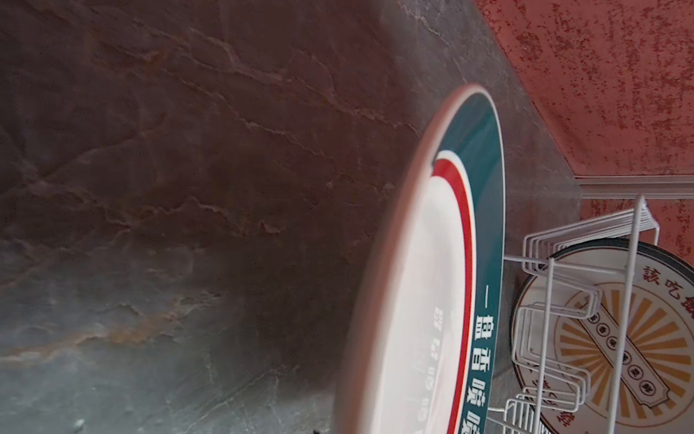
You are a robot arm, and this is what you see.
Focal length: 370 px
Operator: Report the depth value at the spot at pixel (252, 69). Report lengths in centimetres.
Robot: approx. 15.8 centimetres
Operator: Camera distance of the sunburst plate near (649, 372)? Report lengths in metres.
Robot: approx. 0.332 metres
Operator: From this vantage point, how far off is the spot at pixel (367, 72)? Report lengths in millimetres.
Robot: approx. 216 millimetres
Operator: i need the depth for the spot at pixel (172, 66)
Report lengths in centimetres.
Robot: approx. 13.2 centimetres
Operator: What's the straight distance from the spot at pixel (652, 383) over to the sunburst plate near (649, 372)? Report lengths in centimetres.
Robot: approx. 0.9 centimetres
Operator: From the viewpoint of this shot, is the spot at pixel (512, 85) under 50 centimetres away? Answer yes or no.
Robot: yes
